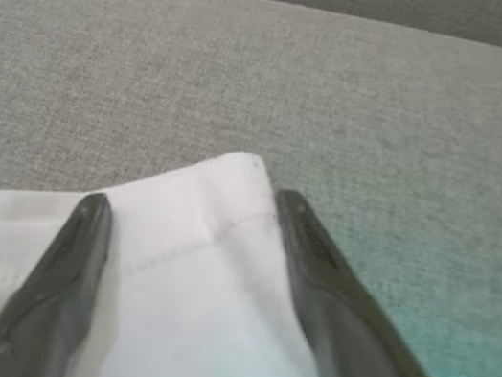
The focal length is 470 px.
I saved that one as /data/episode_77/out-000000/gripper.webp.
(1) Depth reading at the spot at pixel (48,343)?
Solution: about 7.0 centimetres
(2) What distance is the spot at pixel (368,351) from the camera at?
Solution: about 7.5 centimetres
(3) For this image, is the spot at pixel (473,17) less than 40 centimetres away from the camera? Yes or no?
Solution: yes
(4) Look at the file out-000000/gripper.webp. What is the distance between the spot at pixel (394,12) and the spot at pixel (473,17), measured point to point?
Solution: about 3.7 centimetres
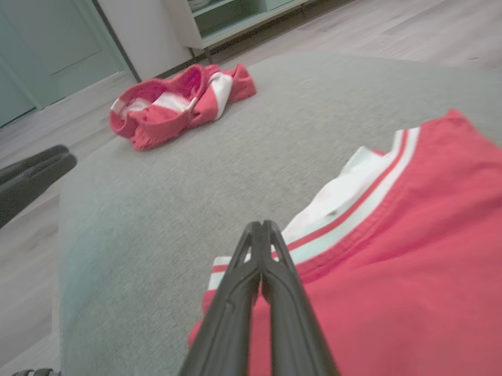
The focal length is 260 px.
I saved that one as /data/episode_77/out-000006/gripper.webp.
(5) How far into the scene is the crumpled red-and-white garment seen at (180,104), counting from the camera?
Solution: about 34.6 centimetres
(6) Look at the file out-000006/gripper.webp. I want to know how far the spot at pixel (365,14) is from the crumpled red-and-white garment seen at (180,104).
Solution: about 201.4 centimetres
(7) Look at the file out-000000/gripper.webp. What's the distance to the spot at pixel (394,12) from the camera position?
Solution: about 25.4 centimetres
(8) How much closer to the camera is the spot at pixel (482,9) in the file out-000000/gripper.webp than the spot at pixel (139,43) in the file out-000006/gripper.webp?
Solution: 164.6 centimetres
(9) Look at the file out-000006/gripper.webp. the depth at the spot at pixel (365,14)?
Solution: about 180.2 centimetres
